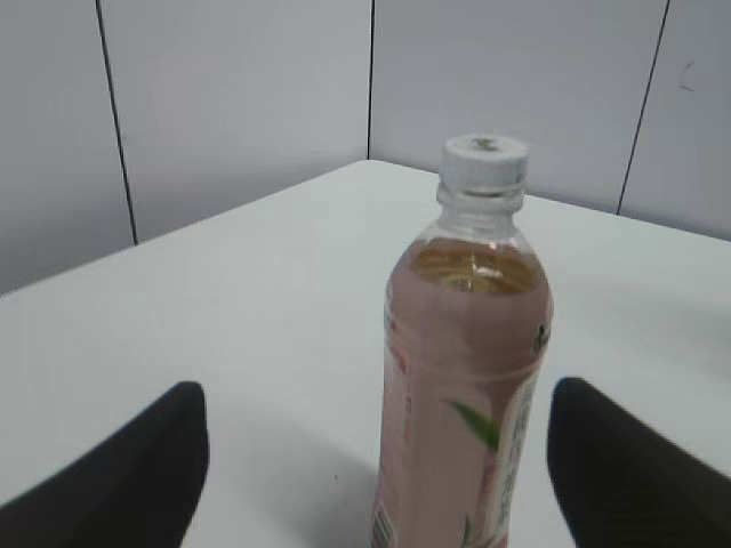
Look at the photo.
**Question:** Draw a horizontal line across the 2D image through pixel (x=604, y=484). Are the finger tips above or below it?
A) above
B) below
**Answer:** A) above

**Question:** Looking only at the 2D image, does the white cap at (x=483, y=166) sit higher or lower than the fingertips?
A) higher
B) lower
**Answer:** A) higher

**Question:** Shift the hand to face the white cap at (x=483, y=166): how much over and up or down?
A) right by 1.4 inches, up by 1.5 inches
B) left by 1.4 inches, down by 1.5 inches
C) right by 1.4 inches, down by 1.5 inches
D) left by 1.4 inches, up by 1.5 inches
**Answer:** A) right by 1.4 inches, up by 1.5 inches

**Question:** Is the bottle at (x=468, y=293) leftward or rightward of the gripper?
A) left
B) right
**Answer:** B) right

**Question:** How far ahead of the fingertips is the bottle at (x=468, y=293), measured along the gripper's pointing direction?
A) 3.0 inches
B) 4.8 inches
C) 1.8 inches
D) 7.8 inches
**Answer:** A) 3.0 inches

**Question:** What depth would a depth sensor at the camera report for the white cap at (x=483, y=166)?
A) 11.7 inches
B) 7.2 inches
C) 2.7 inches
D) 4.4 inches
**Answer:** B) 7.2 inches

